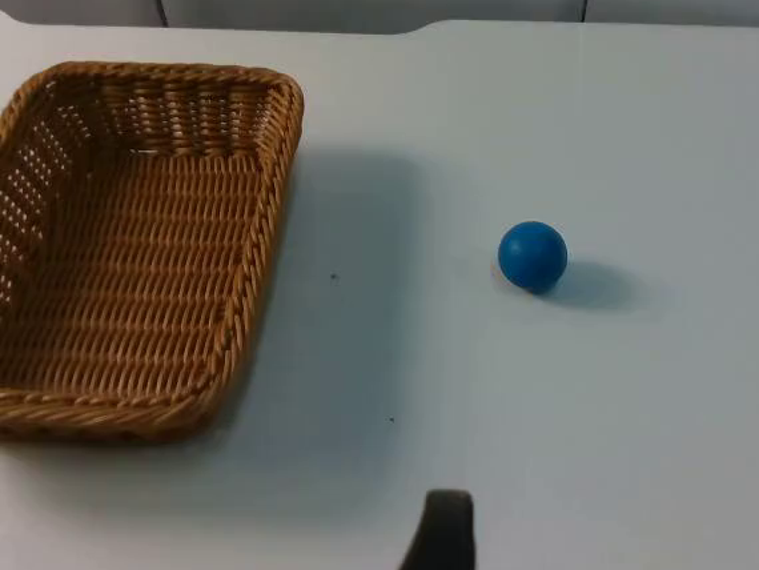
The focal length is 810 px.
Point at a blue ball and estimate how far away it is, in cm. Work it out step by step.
Pixel: (534, 253)
Endpoints: (502, 240), (563, 271)
Size in pixels = √((563 − 502)² + (271 − 240)²) = 68 px
True size ≈ 4.3 cm
Distance from the camera = focal length × true size ÷ size in pixels = 810 × 4.3 ÷ 68 = 51.2 cm
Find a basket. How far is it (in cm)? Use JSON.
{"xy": [143, 171], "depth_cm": 59.6}
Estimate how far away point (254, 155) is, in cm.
59.9
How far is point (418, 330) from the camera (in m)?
0.508
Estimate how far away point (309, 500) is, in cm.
43.2
